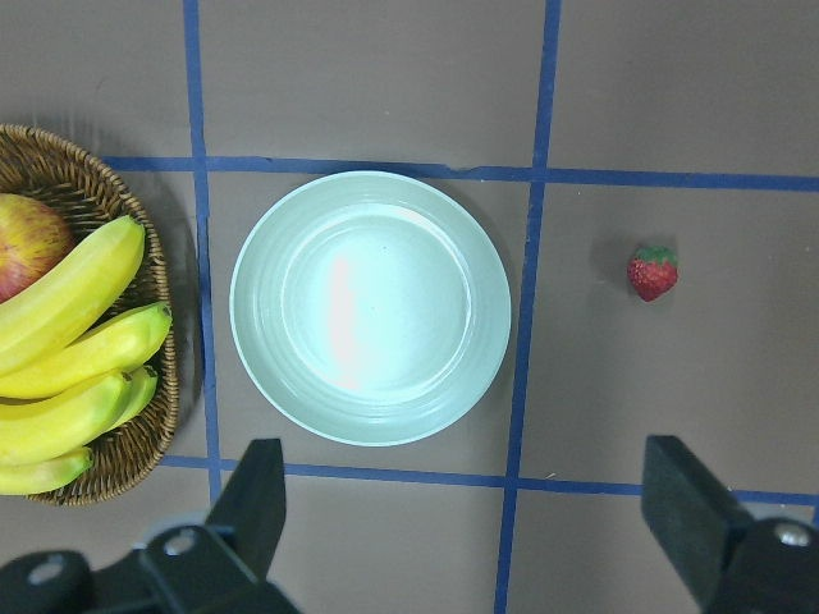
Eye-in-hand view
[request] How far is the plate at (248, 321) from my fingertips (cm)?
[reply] 30.1
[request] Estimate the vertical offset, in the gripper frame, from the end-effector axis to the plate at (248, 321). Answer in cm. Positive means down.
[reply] 2.9
